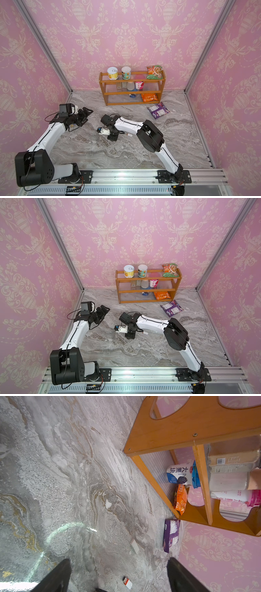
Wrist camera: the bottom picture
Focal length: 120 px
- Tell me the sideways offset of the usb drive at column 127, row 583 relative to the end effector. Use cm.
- 2.5 cm right
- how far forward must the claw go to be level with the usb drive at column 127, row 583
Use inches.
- 5.5 in
